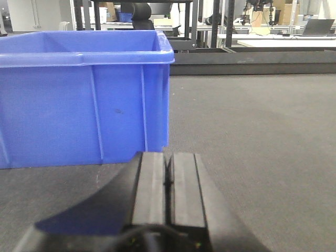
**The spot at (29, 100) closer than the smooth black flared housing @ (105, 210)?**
No

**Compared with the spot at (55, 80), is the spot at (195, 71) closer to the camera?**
No

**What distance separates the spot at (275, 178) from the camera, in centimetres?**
About 37.4 centimeters

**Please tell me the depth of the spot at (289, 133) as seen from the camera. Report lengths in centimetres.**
About 52.0 centimeters

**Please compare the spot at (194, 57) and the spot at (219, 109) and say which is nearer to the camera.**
The spot at (219, 109)

